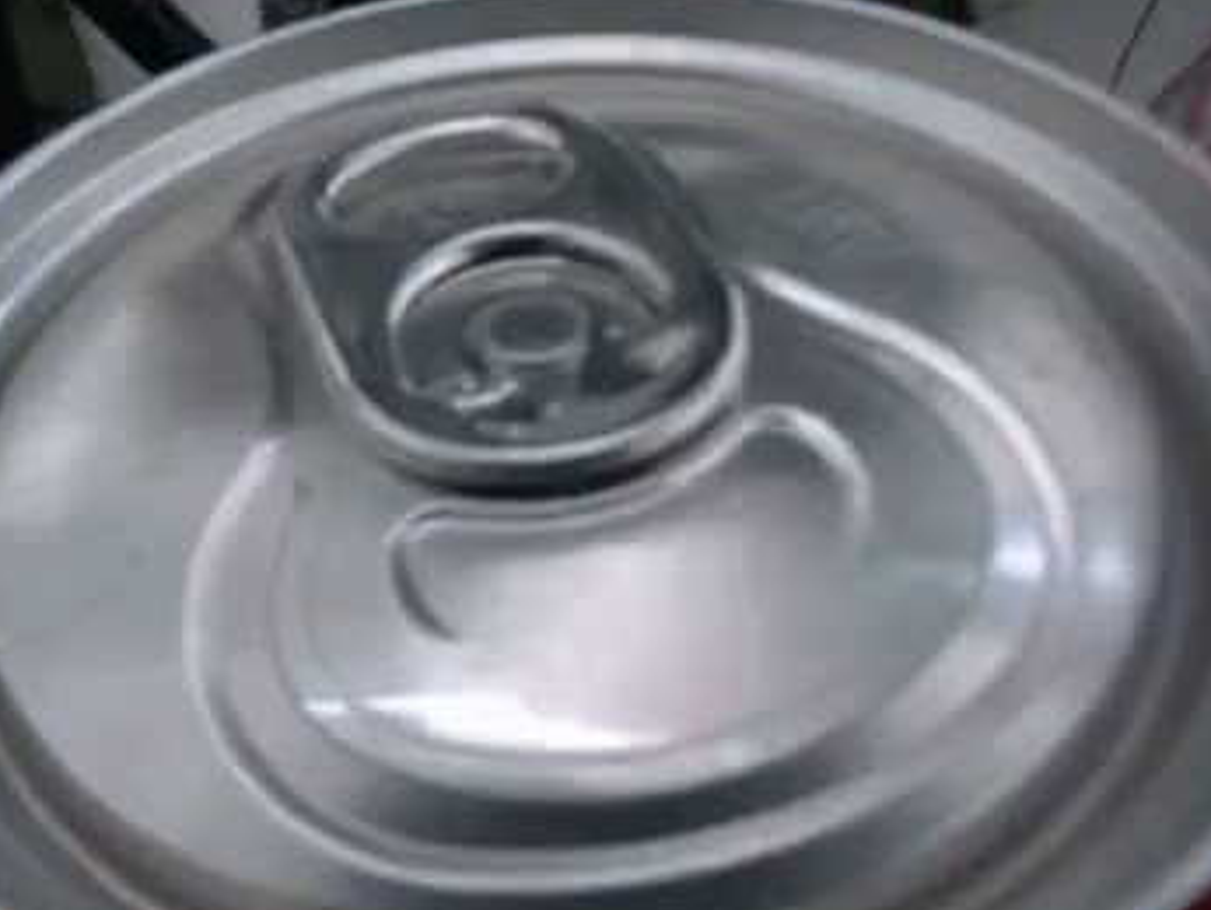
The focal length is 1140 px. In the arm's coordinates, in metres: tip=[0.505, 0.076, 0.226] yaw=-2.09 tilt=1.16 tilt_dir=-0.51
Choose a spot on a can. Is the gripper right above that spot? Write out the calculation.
Can: at (596, 537)
Where the gripper would land: (564, 809)
Gap right in the image ≈ 0.000 m
Gap up in the image ≈ -0.007 m (measured parallel to the ground, though from here the point appears above the landing spot)
Image right, in the arm's axes = (cos(yaw), sin(yaw)) = (cos(-2.09), sin(-2.09)) = (-0.496, -0.868)
Image up, in the arm's axes = (-sin(yaw), cos(yaw)) = (0.868, -0.496)
Move = gap right * image right + gap up * image up = 0.000 * (-0.496, -0.868) + (-0.007) * (0.868, -0.496) = (-0.006, 0.003) m
Goal = tip + move = (0.505, 0.076) + (-0.006, 0.003) = (0.499, 0.079) m
Length of the move = sqrt((-0.006)^2 + 0.003^2) = 0.007 m
Lined up (within 0.02 m)? 0.007 < 0.02, so yes
